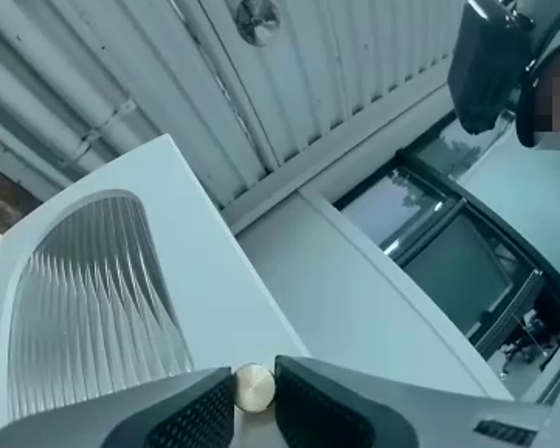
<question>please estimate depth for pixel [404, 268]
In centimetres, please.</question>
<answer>155.0 cm</answer>
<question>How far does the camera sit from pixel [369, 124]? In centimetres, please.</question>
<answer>185.0 cm</answer>
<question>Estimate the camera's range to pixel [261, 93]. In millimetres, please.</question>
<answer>1361 mm</answer>
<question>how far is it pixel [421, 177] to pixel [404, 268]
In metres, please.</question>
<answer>0.875 m</answer>
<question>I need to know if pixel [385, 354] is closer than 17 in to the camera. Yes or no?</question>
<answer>no</answer>
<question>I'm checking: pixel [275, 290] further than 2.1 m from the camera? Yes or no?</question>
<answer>no</answer>
